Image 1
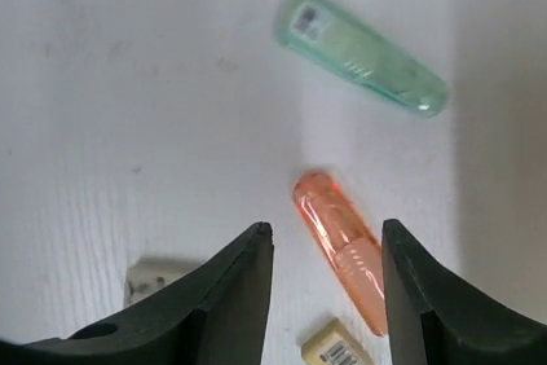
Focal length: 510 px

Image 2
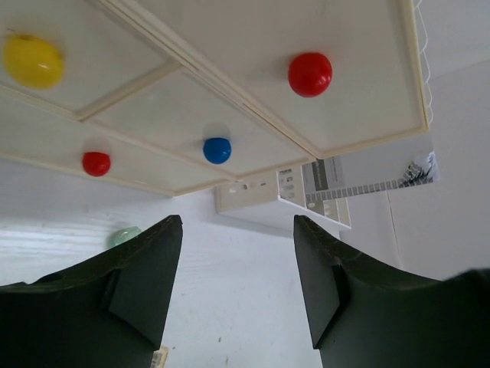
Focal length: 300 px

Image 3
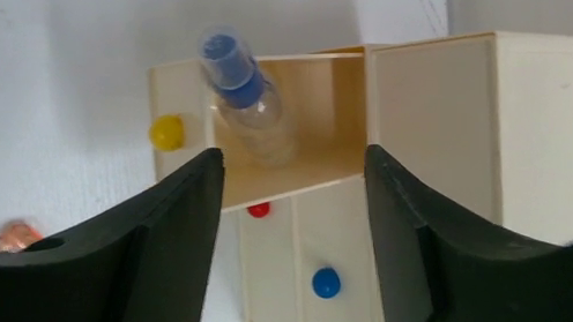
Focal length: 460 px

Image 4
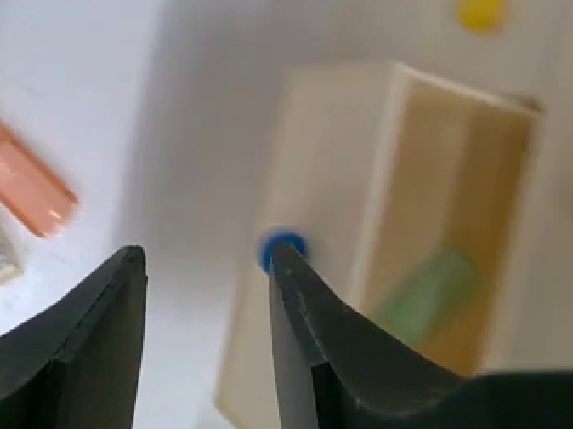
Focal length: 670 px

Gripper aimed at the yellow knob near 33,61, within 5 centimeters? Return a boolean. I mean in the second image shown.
False
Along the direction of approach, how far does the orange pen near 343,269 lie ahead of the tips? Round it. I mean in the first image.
4 centimeters.
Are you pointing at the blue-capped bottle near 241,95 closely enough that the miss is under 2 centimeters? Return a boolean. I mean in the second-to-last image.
False
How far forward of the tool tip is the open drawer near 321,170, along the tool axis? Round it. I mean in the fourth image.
8 centimeters.
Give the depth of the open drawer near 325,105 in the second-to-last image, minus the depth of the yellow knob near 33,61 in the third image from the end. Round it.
23 centimeters.
